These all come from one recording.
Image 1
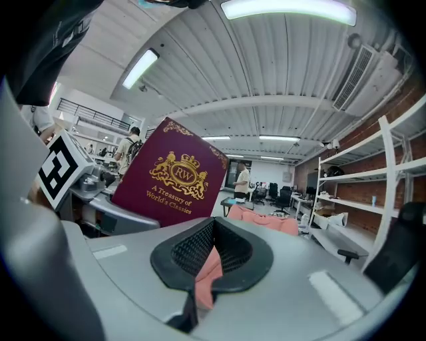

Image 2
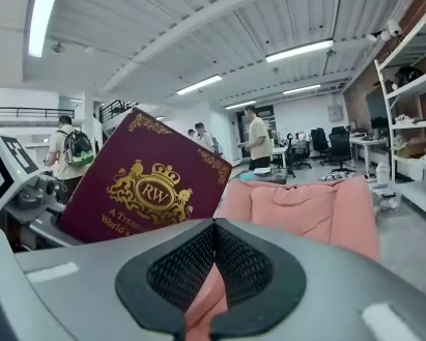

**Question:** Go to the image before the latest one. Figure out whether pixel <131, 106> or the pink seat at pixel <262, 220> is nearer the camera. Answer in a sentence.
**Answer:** That would be the pink seat at pixel <262, 220>.

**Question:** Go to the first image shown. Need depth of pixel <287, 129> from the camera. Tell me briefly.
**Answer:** Roughly 2.7 m from the viewpoint.

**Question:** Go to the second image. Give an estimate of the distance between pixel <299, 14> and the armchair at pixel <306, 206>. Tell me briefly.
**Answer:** About 2.8 m.

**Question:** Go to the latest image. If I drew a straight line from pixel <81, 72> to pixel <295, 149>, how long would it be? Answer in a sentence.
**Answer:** It comes to 6.2 m.

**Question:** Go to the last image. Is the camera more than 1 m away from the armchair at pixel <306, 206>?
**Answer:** No.

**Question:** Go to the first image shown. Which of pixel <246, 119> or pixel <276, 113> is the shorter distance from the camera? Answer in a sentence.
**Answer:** Pixel <276, 113> is closer.

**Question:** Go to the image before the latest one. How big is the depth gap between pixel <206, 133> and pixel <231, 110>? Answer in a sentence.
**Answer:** Pixel <206, 133> sits 1.9 m further back.

